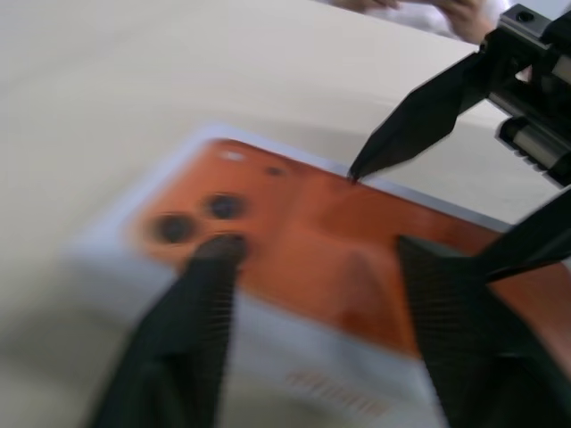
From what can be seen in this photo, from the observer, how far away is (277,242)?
0.381ft

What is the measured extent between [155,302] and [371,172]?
100mm

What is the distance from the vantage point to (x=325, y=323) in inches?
3.79

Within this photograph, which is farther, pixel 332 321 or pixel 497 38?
pixel 497 38

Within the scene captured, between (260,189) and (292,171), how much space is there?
0.67 inches

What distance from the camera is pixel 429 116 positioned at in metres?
0.14

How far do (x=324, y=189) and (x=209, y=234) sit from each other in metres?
0.05

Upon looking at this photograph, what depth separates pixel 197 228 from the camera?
11.6 cm

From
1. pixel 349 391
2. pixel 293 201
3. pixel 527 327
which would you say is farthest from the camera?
pixel 293 201

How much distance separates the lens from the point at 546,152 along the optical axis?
0.13m

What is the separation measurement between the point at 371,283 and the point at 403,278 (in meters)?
0.01

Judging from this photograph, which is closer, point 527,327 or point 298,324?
point 527,327

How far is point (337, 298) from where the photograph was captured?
0.336 ft

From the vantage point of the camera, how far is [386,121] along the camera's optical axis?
0.463 feet

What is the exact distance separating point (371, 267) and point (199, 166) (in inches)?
2.98

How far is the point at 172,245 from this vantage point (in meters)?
0.11

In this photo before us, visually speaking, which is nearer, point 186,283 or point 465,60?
point 186,283

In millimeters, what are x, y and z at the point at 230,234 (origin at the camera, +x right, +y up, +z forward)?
(-18, -6, 116)

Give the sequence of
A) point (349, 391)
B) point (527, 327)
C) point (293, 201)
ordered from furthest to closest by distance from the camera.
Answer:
point (293, 201) → point (349, 391) → point (527, 327)

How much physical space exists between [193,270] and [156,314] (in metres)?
0.01

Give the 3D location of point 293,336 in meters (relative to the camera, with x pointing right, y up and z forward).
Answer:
(0.002, -0.032, 0.094)

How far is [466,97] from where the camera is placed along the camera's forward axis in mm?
146

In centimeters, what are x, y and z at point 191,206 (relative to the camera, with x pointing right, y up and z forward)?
(-3.3, 0.3, 12.3)
